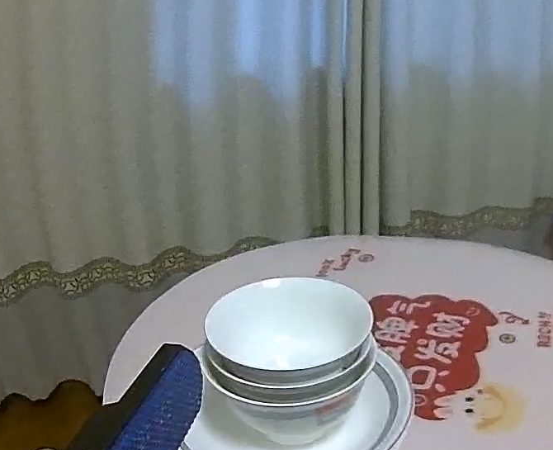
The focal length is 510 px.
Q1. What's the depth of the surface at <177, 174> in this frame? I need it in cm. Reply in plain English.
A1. The estimated depth of the surface at <177, 174> from the camera is 133 centimeters.

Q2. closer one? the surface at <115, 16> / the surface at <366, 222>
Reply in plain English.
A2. Between the surface at <366, 222> and the surface at <115, 16>, the nearer to the camera turns out to be the surface at <115, 16>.

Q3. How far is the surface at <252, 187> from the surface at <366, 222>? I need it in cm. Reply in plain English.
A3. Taking depth into account, the surface at <252, 187> and the surface at <366, 222> are 33 centimeters apart.

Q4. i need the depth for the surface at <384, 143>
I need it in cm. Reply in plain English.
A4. The distance between the lens and the surface at <384, 143> is 137 centimeters.

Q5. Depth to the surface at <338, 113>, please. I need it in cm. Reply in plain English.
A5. The surface at <338, 113> lies at roughly 133 centimeters from the camera.

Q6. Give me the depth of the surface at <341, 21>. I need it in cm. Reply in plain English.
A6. The picture puts the surface at <341, 21> at a depth of 123 centimeters.

